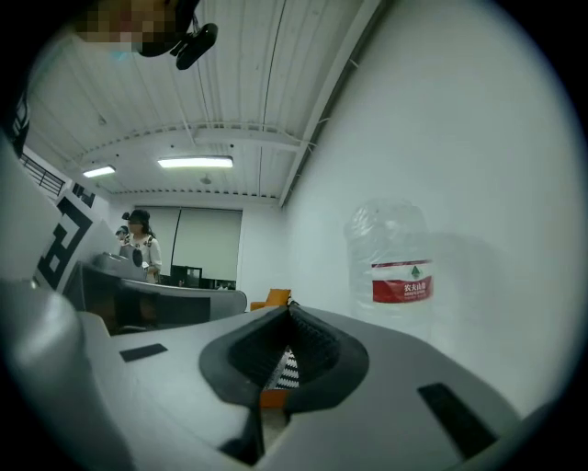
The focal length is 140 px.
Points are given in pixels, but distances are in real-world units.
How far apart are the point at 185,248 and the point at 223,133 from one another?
106.71 inches

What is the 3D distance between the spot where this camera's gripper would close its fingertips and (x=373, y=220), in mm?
358

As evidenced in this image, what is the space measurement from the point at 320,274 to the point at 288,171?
1.941m

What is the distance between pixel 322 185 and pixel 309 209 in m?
0.422

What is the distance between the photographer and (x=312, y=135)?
152.1 centimetres

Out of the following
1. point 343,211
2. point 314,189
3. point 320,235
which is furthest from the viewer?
point 314,189

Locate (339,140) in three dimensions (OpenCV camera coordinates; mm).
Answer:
(424, -870, 1045)

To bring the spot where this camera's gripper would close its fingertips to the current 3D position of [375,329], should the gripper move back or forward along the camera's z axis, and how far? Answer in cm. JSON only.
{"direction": "back", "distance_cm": 4.2}

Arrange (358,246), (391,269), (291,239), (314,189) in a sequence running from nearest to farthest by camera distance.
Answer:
(391,269), (358,246), (314,189), (291,239)

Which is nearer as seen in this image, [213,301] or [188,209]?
[213,301]

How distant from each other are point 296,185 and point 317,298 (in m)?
1.996

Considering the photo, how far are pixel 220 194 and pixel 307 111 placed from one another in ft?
8.812

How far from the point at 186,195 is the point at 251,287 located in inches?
109.11

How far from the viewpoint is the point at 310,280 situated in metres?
1.547

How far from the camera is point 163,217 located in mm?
2842

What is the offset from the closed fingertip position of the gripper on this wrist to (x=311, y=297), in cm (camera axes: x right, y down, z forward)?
(22.8, 59.2, 133.1)

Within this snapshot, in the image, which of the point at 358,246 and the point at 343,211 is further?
the point at 343,211

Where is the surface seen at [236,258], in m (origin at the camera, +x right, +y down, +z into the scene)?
(-1.268, 0.451, 3.055)

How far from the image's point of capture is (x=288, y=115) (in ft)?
4.410

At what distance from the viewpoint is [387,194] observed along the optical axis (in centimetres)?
59.5

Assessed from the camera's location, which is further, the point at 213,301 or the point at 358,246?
the point at 358,246

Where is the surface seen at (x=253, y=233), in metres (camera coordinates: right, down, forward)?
(-0.879, -0.119, 3.095)

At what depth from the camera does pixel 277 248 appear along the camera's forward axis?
3.083 m

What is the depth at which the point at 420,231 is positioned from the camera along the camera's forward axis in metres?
0.296

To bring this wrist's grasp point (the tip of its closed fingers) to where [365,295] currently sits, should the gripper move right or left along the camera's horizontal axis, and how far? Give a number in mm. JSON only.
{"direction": "right", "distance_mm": 208}

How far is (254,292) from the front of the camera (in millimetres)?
2830

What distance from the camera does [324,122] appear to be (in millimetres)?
1338
